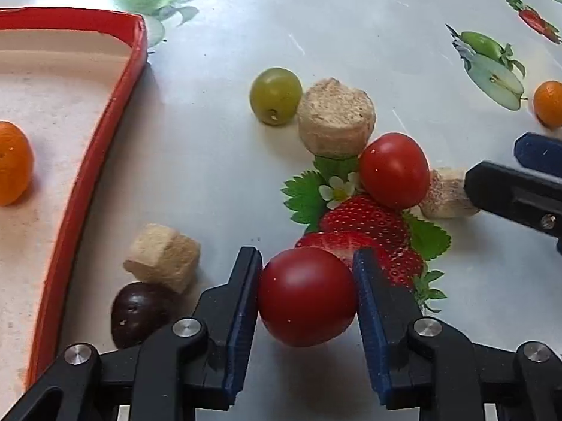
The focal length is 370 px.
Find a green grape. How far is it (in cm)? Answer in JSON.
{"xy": [275, 96], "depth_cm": 16.7}
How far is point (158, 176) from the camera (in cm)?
15.4
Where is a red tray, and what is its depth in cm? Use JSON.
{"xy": [84, 188], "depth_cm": 12.0}
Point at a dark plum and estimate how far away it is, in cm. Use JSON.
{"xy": [138, 311], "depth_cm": 10.1}
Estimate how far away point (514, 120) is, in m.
0.229
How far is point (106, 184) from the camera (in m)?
0.146
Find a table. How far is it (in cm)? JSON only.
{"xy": [219, 169], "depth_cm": 16.2}
